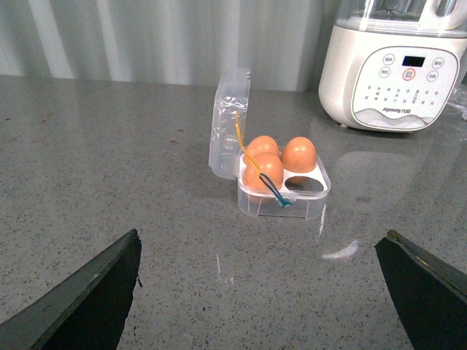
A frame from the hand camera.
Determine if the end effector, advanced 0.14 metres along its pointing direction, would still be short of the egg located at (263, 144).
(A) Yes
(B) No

A

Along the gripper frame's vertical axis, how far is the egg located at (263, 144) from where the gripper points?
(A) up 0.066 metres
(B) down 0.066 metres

B

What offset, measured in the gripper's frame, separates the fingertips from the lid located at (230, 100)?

Left 0.010 metres / up 0.001 metres / forward 0.182 metres.

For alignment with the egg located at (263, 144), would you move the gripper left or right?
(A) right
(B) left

A

